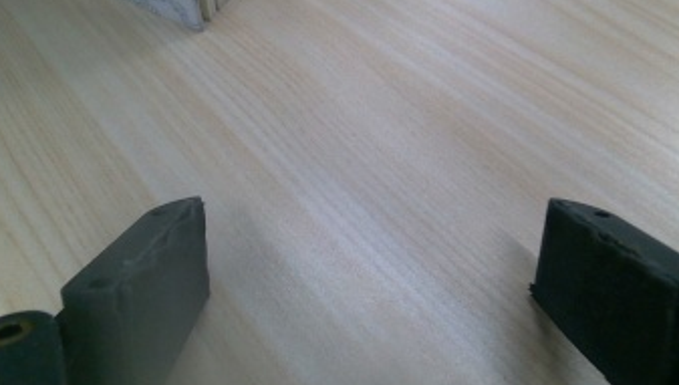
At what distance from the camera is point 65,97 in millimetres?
131

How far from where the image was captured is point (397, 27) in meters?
0.147

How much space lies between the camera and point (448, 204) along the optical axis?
115mm

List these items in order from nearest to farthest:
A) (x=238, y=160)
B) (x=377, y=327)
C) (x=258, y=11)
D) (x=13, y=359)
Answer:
1. (x=13, y=359)
2. (x=377, y=327)
3. (x=238, y=160)
4. (x=258, y=11)

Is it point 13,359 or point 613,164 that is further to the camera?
point 613,164

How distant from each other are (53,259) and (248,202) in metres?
0.049

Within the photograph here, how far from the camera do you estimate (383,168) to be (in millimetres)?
120

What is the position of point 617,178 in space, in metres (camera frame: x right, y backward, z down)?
(0.076, -0.119, -0.004)

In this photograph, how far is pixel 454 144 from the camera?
0.408ft

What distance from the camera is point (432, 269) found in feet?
0.348

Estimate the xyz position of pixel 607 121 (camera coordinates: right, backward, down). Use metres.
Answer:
(0.079, -0.129, -0.021)

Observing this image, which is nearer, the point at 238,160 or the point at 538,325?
the point at 538,325

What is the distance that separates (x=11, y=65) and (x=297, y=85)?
9.2 centimetres

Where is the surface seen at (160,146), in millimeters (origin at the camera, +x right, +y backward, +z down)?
(-51, -123, -13)

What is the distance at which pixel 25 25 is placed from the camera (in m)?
0.147

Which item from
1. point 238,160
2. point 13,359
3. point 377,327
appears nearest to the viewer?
point 13,359

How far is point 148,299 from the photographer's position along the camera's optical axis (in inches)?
2.54

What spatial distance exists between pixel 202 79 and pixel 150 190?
4.0 cm

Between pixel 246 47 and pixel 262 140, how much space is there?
0.038 metres

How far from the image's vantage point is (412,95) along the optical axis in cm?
13.3

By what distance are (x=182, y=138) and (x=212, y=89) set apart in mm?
19

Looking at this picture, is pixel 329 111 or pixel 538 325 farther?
pixel 329 111

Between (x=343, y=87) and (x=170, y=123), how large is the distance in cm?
5.2
